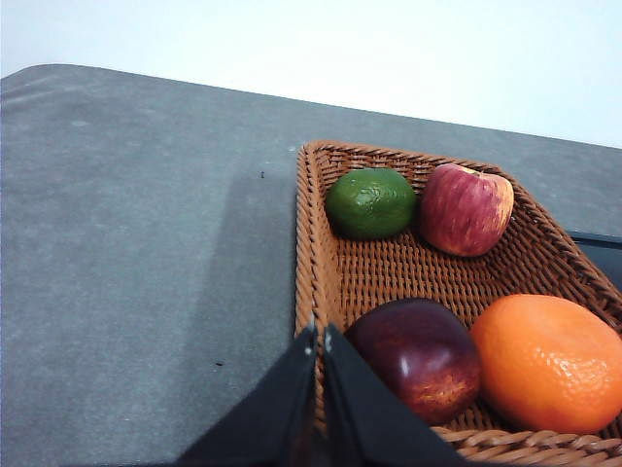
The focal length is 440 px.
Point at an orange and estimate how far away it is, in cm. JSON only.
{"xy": [551, 359], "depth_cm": 20.8}
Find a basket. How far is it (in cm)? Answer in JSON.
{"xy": [344, 276], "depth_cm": 32.5}
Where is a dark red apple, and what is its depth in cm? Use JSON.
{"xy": [418, 347], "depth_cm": 19.7}
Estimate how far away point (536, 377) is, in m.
0.21
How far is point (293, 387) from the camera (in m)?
0.09
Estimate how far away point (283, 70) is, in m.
0.69
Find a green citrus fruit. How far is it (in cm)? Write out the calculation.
Pixel: (370, 201)
Endpoints: (370, 168), (370, 238)
Size in pixels = 238 - 168 = 70 px
Real size ≈ 5.6 cm
Distance from the camera = focal length · real size / size in pixels = 440 · 5.6 / 70 = 35.2 cm
